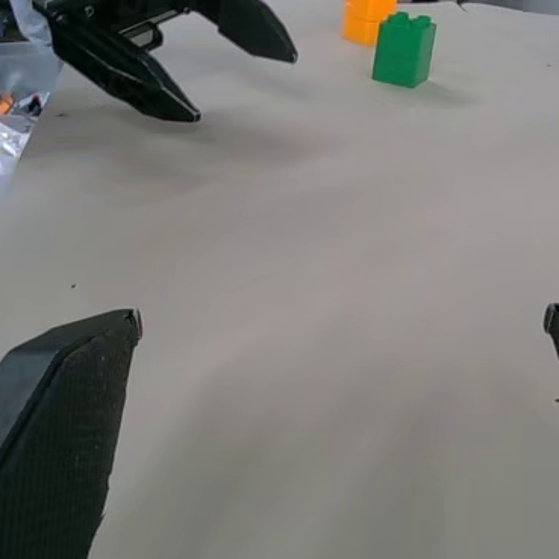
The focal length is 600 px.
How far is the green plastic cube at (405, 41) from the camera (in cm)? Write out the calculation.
Physical size ≈ 4.4 cm
Edges: (398, 85), (410, 16)
Size in pixels = √((410 - 398)² + (85 - 16)²) = 70 px
Distance from the camera = focal length · physical size / size in pixels = 600 · 4.4 / 70 = 37.7 cm
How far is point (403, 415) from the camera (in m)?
0.153
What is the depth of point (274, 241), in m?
0.221
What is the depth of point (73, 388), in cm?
7.4
